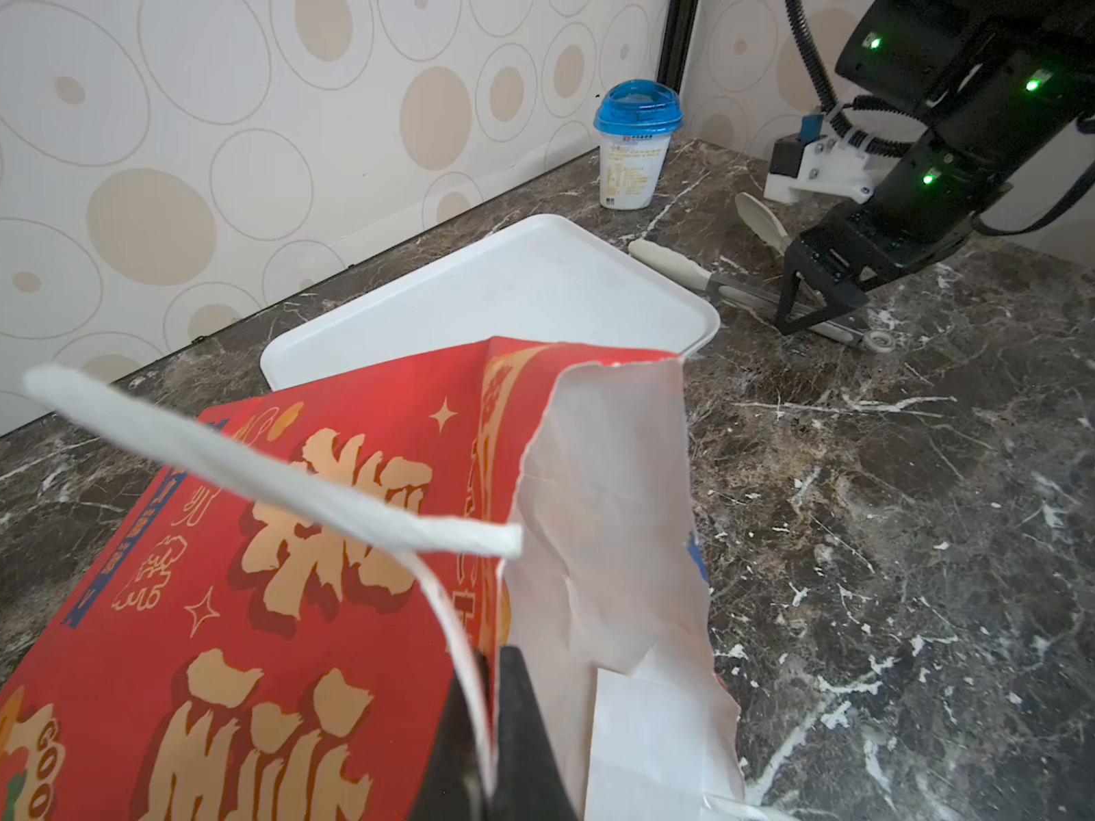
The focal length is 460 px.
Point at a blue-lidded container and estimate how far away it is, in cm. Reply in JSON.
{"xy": [638, 118], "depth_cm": 51.0}
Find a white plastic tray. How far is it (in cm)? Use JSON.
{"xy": [542, 283], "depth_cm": 49.9}
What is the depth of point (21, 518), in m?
0.368
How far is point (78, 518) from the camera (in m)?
0.364
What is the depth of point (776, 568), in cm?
30.1
